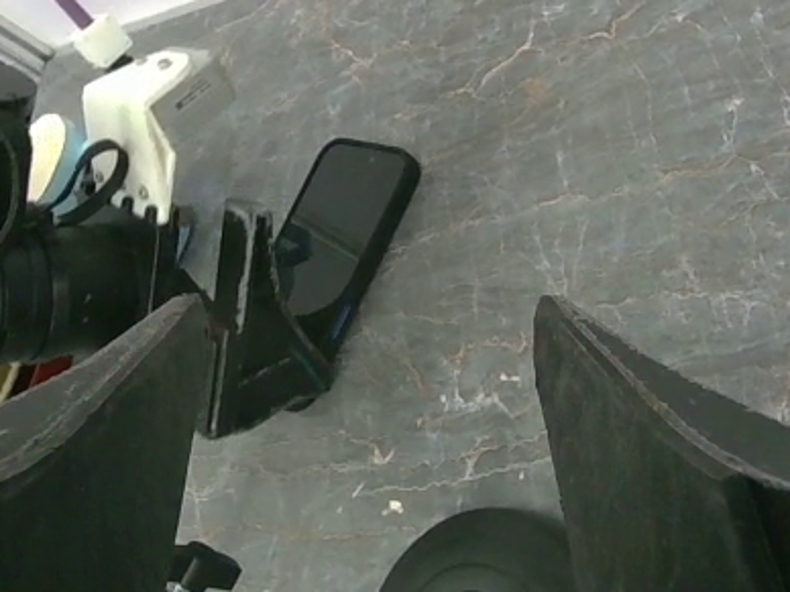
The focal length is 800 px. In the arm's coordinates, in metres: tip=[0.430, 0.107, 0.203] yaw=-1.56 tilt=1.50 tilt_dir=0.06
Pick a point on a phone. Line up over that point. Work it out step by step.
Phone: at (351, 204)
Where the gripper would land: (696, 519)
Error right in the image: about -0.139 m
Error up in the image: about 0.183 m
Image right, in the arm's axes = (cos(yaw), sin(yaw)) = (cos(-1.56), sin(-1.56)) = (0.011, -1.000)
Image up, in the arm's axes = (-sin(yaw), cos(yaw)) = (1.000, 0.011)
Move = error right * image right + error up * image up = -0.139 * (0.011, -1.000) + 0.183 * (1.000, 0.011) = (0.181, 0.141) m
New position = tip + move = (0.430, 0.107) + (0.181, 0.141) = (0.611, 0.248) m
Length of the move = sqrt(0.181^2 + 0.141^2) = 0.229 m
Lined up to begin with (within 0.02 m)? 0.229 >= 0.02, so no
